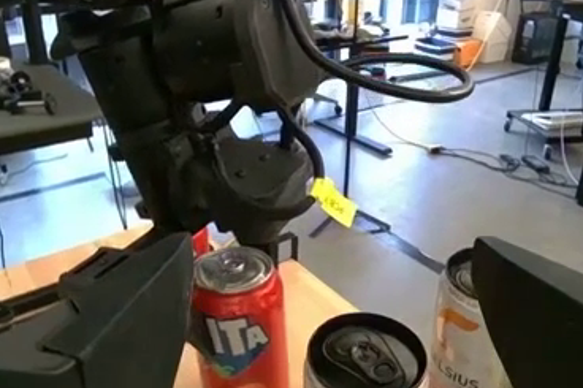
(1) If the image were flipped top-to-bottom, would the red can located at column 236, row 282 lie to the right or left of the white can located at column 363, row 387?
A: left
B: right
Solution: A
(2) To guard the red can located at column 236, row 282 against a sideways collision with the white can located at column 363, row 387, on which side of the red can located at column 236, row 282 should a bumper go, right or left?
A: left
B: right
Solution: B
